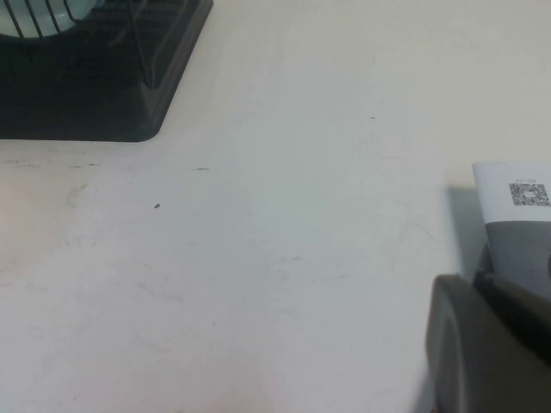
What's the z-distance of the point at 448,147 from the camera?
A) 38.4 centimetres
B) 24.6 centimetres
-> A
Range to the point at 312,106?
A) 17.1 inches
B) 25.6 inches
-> A
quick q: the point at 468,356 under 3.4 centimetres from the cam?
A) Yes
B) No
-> B
